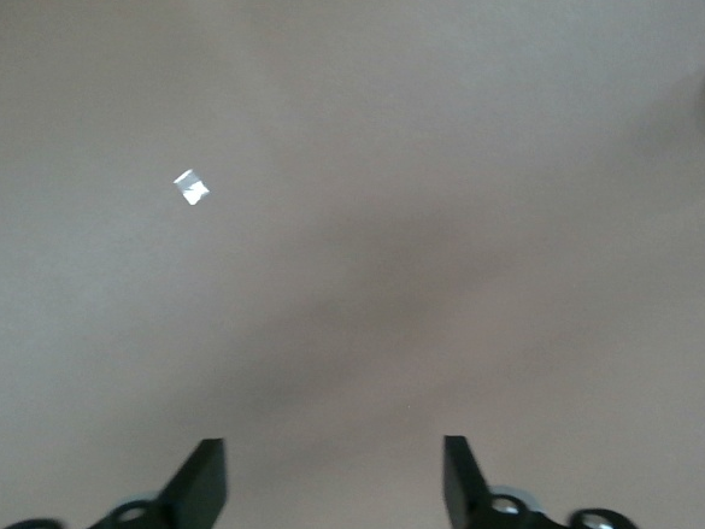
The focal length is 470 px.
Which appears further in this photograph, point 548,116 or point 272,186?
point 272,186

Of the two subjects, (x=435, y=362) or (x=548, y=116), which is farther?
(x=435, y=362)

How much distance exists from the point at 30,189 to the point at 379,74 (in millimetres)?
383

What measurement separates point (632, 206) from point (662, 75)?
112mm

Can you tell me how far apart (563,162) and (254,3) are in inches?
12.24

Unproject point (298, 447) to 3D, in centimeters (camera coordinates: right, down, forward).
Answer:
(-6.4, 21.8, 55.0)

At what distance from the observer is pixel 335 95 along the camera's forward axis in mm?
432

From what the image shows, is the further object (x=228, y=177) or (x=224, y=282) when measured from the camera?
(x=224, y=282)

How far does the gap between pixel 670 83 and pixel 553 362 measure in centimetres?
27.7

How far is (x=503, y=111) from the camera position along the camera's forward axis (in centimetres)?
41.7

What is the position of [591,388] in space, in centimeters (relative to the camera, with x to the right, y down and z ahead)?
(25.1, 13.1, 47.9)

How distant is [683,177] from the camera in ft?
1.349

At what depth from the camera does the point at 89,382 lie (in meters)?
0.563

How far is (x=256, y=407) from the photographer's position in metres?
0.542

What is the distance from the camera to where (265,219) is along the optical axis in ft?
1.560

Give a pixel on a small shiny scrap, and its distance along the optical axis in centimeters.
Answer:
[191,188], 47.7 centimeters

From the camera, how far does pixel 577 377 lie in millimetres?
478

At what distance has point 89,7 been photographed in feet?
1.441
